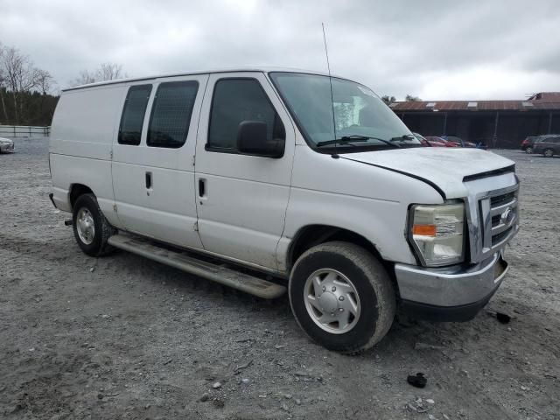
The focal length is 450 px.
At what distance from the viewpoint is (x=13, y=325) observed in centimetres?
388

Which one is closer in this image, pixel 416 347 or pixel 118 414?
pixel 118 414

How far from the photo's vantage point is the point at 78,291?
15.4 ft

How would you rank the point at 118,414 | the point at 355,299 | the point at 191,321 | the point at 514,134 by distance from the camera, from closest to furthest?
the point at 118,414, the point at 355,299, the point at 191,321, the point at 514,134

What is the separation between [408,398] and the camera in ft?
9.72

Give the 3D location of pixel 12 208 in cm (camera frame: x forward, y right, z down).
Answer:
(873, -519, -3)

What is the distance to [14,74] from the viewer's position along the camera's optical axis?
5819cm

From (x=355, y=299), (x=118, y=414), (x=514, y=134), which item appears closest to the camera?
(x=118, y=414)

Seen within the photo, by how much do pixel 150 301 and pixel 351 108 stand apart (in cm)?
272

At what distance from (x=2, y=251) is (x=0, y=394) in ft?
12.0

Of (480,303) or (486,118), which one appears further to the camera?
(486,118)

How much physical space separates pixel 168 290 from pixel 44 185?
8.59 metres

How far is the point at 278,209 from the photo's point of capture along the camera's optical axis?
3639 mm

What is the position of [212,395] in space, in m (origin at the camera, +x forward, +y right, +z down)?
(2.95, -0.45, 1.22)

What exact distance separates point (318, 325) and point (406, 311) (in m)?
0.72

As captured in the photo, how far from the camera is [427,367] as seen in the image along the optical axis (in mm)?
3348

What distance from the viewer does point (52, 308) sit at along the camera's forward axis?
4254 millimetres

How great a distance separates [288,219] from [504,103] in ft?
150

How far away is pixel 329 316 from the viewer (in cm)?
346

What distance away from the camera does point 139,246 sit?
5059 mm

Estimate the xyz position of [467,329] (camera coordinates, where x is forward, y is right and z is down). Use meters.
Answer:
(3.93, 1.64, 1.04)

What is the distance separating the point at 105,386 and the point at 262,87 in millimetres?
2560

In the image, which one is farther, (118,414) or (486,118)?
(486,118)
